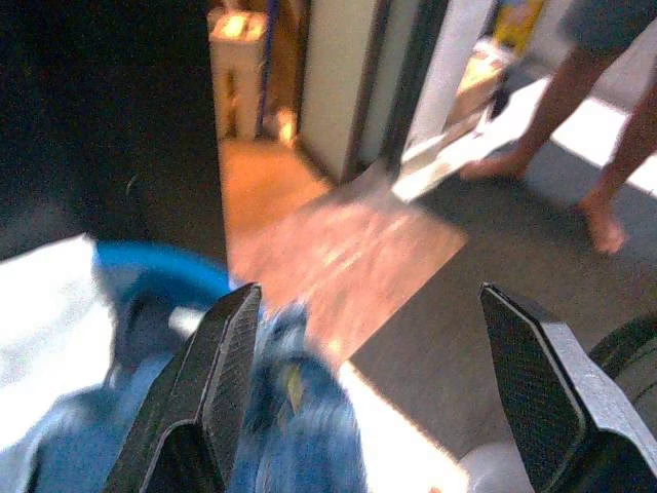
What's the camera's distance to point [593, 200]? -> ~1145 mm
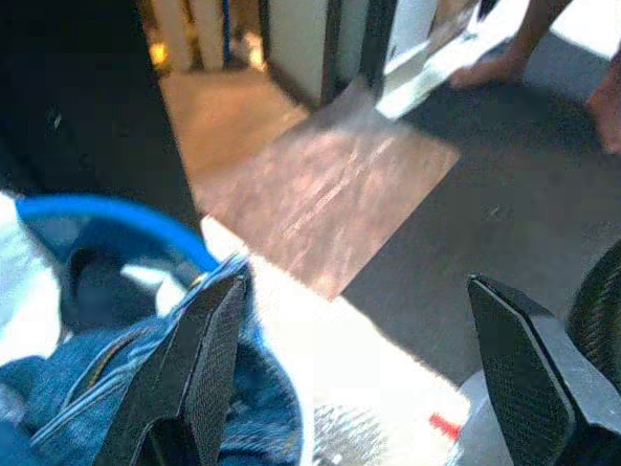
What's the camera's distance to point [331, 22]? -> ~873 mm
